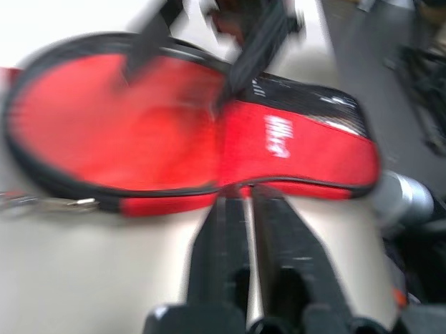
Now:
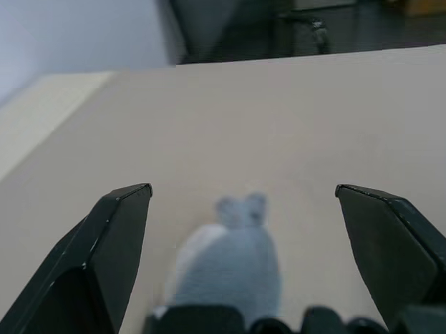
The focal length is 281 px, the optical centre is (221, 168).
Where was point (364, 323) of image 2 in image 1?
on the gripper
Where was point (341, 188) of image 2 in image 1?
on the gripper
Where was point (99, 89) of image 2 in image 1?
out of view
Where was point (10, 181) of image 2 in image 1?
out of view
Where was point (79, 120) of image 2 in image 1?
out of view
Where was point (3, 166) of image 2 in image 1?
out of view
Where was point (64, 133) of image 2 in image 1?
out of view
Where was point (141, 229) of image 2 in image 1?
on the gripper
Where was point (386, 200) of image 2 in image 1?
on the gripper
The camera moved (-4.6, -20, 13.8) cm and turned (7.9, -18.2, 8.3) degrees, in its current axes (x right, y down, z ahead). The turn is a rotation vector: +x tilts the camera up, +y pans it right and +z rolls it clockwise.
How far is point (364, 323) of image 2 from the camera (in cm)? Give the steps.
Same point in image 1: it moves with the camera, so can't triangulate
Estimated depth: about 5.9 cm
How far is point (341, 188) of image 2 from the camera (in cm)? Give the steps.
Same point in image 1: it moves with the camera, so can't triangulate
Estimated depth: about 10.4 cm
